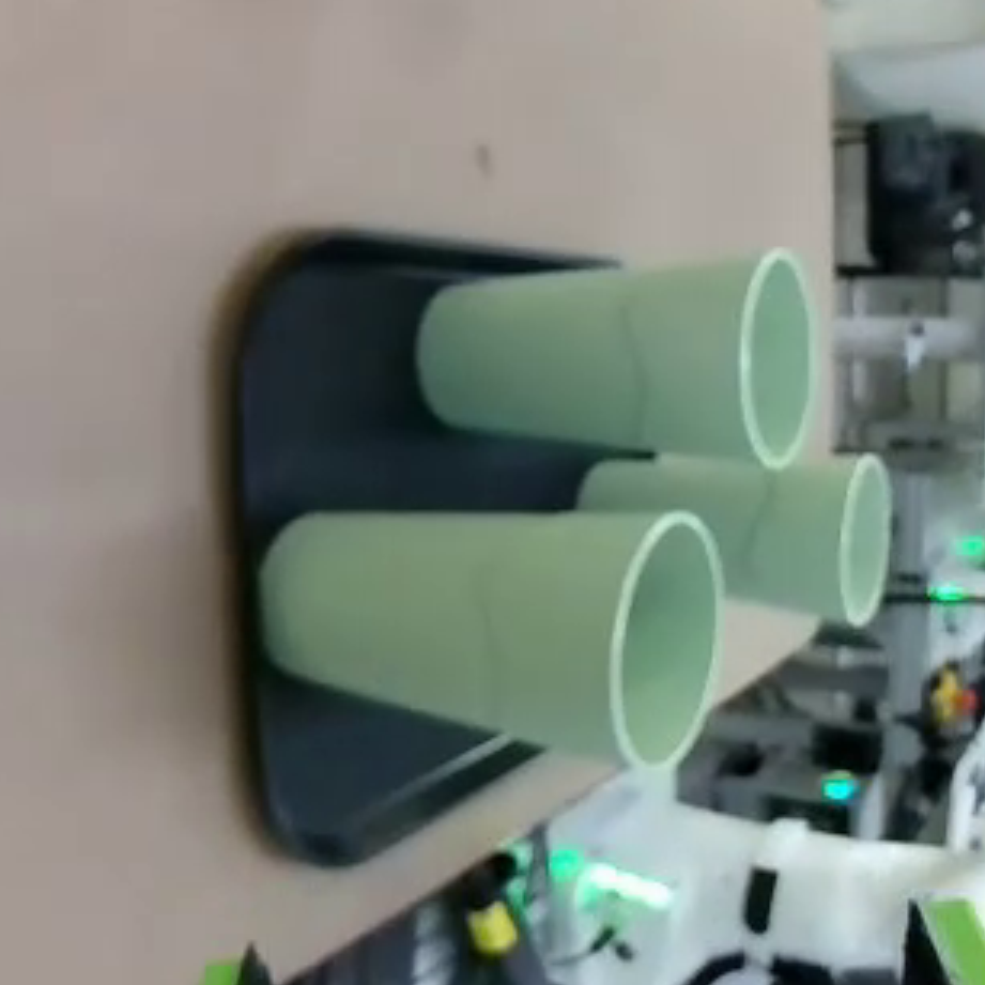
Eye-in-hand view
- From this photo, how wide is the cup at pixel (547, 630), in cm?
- 7.4 centimeters wide.
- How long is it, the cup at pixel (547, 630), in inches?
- My estimate is 6.7 inches.
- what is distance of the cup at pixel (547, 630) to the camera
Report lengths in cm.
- Looks like 36.5 centimeters.
